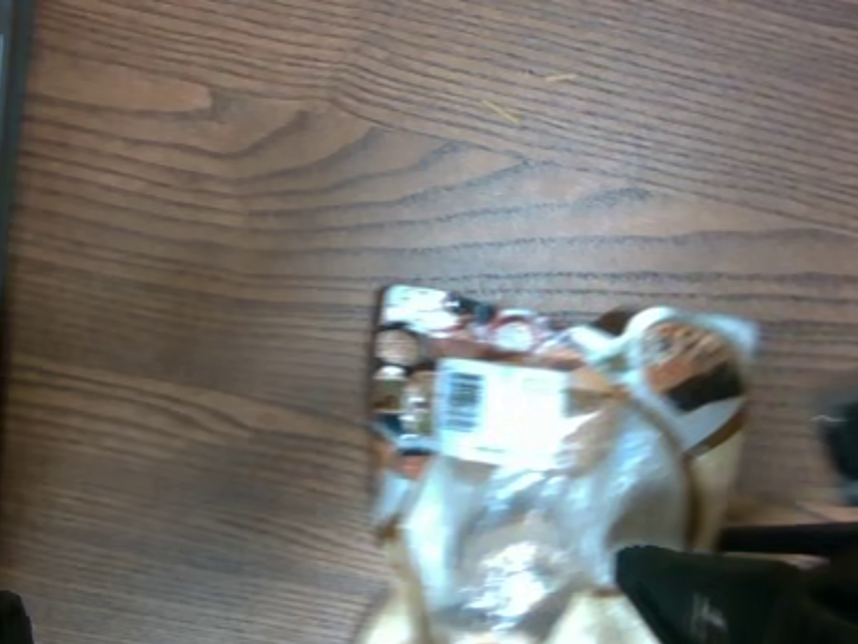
Q1. The white barcode label seen at (497, 399) — how wide is it in reality? Roughly is fine.
A1. approximately 5 cm

